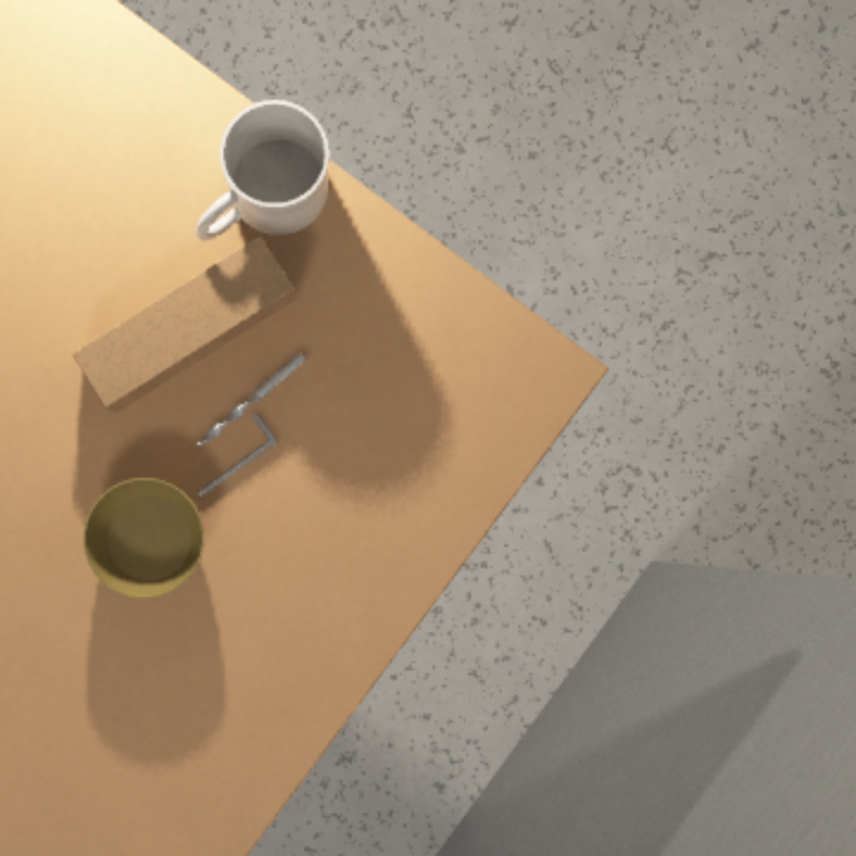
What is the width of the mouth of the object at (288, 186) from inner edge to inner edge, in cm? 8 centimetres.
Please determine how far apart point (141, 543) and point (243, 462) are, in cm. 10 centimetres.
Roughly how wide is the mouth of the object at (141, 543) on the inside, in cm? 9 centimetres.
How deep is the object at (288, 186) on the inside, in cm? 9 centimetres.
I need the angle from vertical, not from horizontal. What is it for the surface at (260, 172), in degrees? 90°.
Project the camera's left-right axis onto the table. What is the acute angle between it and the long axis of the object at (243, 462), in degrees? 37°.
